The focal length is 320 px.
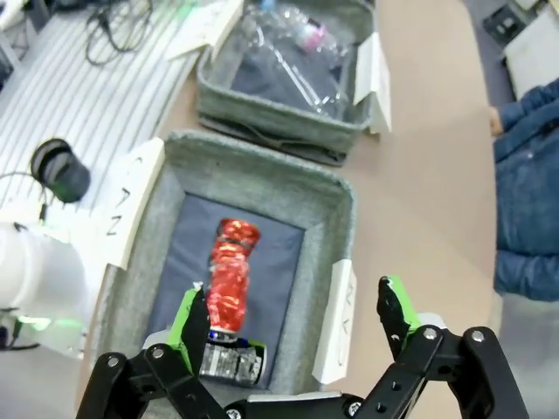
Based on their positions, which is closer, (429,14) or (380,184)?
(380,184)

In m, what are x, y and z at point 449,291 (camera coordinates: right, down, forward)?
(0.249, 0.103, 0.397)

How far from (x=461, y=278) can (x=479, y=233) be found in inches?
3.36

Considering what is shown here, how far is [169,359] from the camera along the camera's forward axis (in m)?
0.094

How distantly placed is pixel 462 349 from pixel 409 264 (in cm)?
34.7

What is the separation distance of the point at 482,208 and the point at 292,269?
33.3cm

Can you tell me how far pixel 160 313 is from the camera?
35.2 centimetres

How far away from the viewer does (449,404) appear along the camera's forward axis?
34.3 cm

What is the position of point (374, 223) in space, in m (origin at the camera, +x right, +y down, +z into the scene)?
(0.139, 0.007, 0.424)

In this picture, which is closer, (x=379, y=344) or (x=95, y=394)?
(x=95, y=394)

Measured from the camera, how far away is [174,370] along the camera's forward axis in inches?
3.50

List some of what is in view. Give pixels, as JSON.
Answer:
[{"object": "red dented can", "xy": [228, 275]}, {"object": "black can", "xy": [228, 362]}]

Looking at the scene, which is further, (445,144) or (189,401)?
(445,144)

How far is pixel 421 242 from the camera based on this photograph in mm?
420

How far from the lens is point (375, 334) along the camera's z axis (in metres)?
0.377

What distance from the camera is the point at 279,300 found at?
375 mm

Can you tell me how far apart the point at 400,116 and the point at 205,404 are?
1.734 ft

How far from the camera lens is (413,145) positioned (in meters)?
0.475
